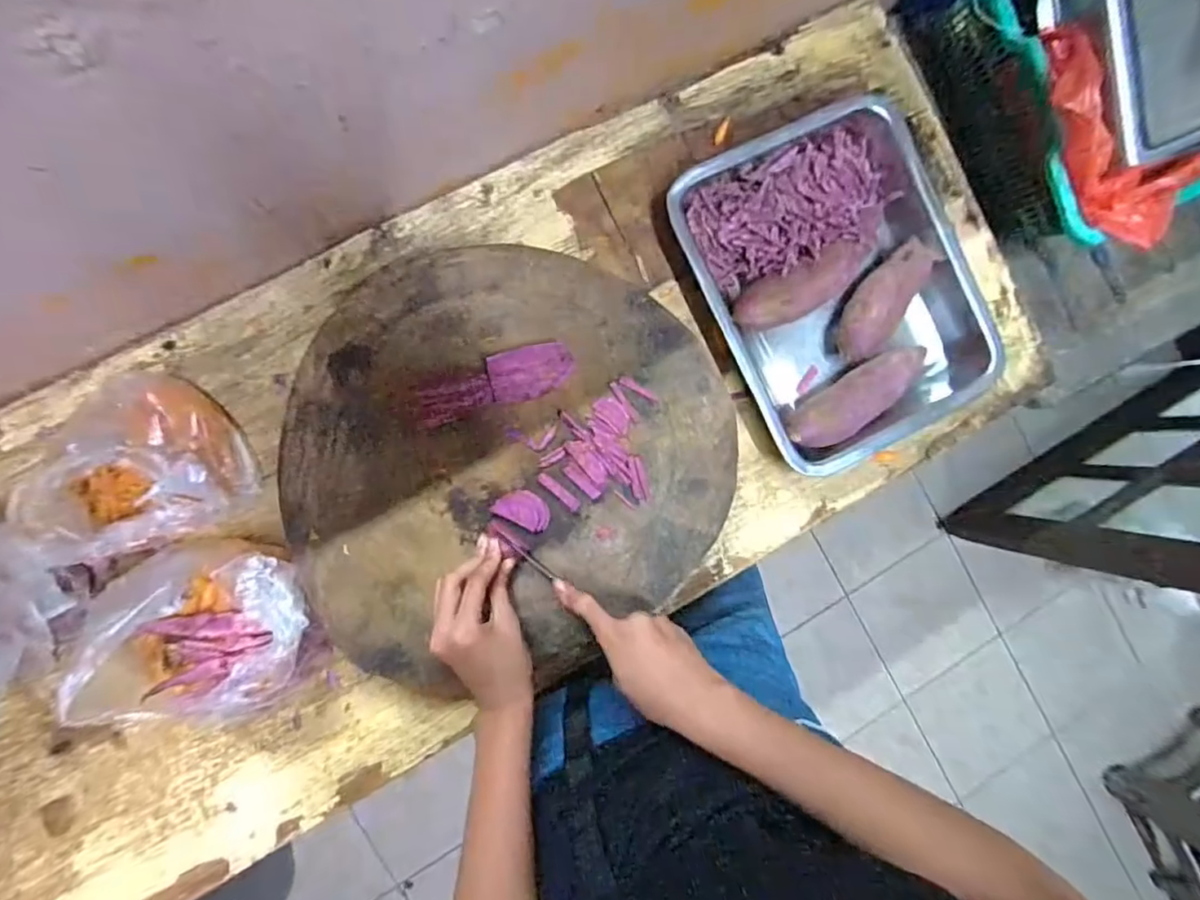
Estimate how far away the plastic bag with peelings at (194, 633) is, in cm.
44.6
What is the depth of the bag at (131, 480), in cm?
45.3
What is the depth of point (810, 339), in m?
0.508
